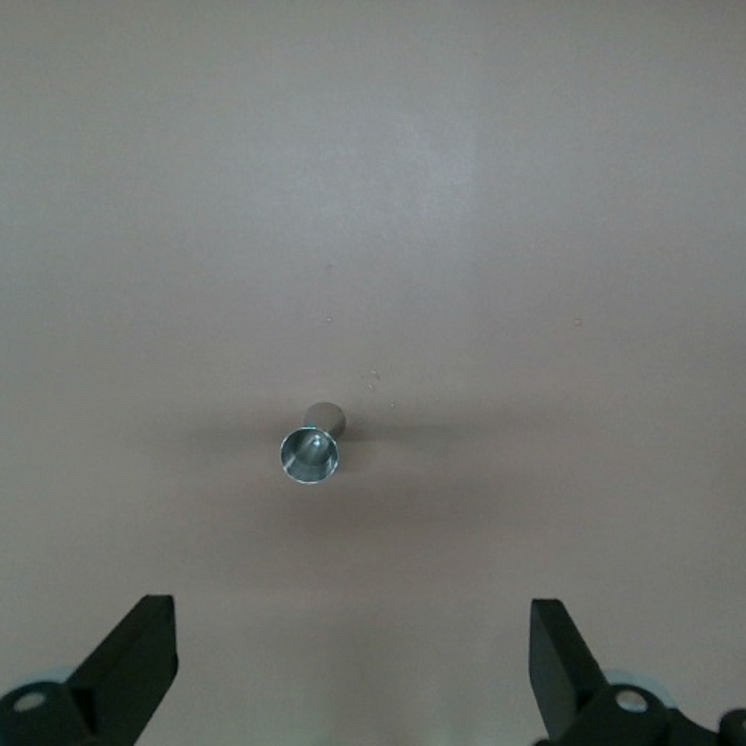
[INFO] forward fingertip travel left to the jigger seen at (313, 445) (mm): 343
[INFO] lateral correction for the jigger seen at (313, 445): left
